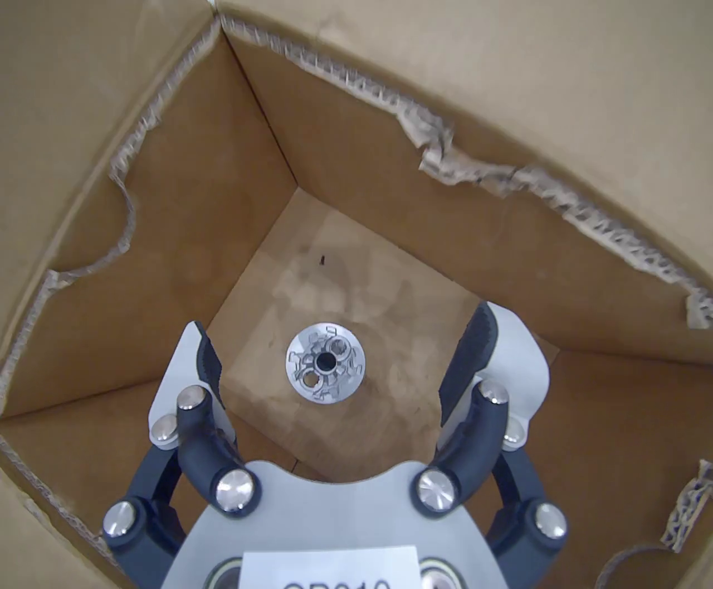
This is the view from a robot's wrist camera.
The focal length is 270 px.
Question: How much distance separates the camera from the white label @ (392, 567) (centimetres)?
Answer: 4.7 cm

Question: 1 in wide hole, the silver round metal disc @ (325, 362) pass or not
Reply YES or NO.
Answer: NO

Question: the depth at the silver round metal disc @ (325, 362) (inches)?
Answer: 9.1 in

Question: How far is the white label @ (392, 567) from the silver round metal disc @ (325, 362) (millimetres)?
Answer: 187 mm

